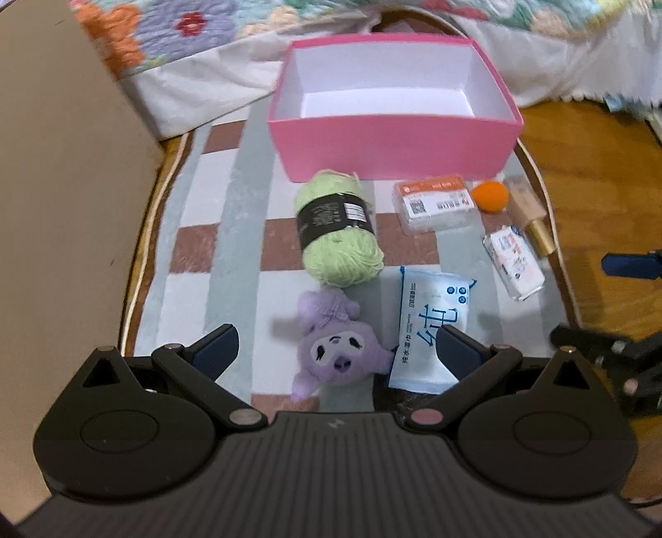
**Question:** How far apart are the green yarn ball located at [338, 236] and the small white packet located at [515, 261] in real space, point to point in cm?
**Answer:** 19.7 cm

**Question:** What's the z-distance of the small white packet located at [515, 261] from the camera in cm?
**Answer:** 29.5 cm

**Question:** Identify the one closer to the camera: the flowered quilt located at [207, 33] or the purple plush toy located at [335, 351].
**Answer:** the purple plush toy

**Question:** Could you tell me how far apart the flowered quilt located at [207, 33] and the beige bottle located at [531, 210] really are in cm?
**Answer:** 53.1 cm

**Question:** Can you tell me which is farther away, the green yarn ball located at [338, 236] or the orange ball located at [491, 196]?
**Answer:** the orange ball

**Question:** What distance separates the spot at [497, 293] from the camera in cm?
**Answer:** 30.5 cm

